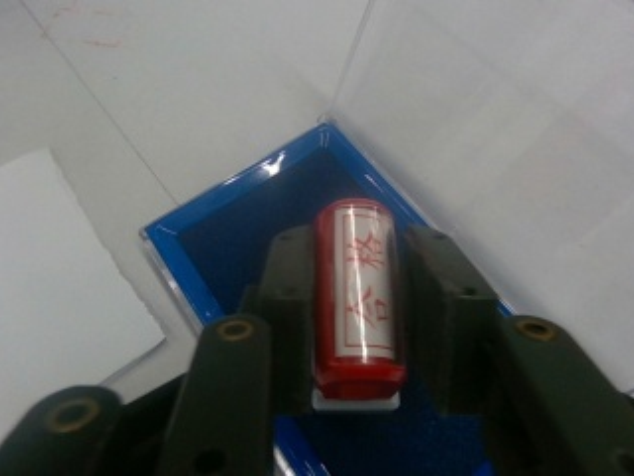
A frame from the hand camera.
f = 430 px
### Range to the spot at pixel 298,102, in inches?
Approximately 7.7 inches.

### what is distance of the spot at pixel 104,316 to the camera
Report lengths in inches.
Approximately 6.1 inches.

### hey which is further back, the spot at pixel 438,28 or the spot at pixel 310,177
The spot at pixel 438,28.

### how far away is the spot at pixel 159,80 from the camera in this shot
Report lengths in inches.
Approximately 8.1 inches.

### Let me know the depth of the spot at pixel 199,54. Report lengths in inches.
Approximately 8.3 inches.

